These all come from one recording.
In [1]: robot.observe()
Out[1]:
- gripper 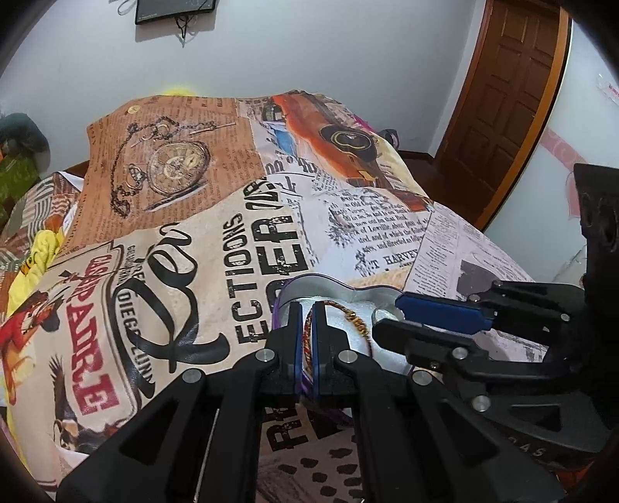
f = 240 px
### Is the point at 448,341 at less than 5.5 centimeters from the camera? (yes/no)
no

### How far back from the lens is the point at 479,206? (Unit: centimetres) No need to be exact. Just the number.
154

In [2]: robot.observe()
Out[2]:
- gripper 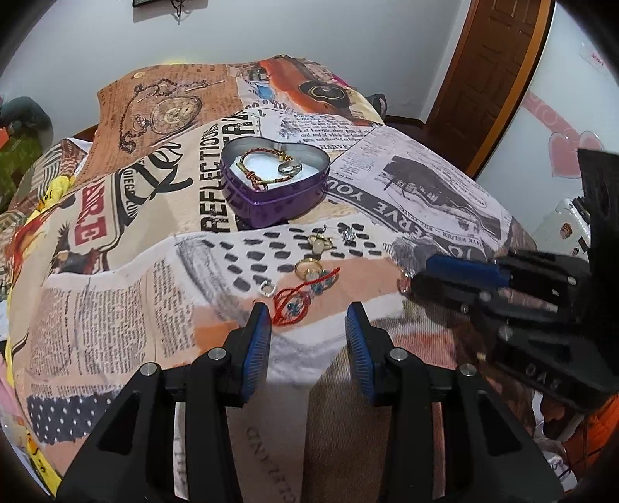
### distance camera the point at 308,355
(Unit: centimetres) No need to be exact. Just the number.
11

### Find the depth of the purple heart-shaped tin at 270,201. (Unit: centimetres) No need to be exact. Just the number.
17

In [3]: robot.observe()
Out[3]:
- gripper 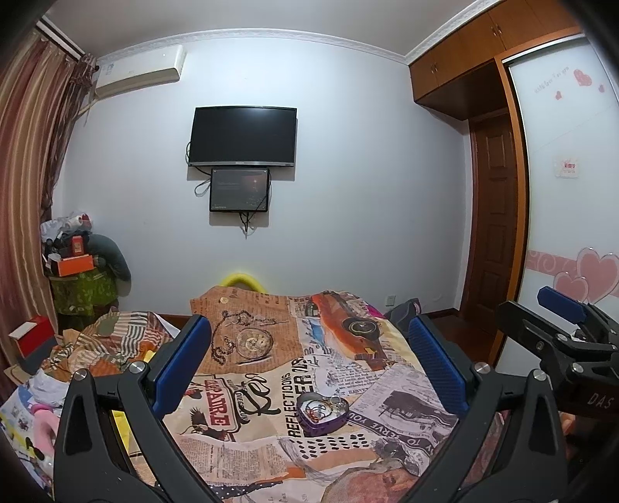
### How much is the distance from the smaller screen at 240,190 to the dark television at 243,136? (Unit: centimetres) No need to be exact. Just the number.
37

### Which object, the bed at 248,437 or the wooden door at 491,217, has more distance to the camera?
wooden door

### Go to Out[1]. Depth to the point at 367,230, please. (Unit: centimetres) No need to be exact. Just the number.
24

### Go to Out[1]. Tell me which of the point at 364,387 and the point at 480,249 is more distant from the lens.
point at 480,249

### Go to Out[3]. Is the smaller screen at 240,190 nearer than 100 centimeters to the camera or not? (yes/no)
no

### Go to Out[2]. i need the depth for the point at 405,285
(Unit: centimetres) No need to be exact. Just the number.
15

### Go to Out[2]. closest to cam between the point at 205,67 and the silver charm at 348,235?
silver charm at 348,235

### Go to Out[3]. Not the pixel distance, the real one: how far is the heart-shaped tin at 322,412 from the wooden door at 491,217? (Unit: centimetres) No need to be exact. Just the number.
214

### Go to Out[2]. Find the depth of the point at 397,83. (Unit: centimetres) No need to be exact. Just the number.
149

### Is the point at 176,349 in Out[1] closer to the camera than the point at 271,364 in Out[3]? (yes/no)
yes

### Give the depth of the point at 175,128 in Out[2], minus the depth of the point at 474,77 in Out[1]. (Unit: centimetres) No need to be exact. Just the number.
-78

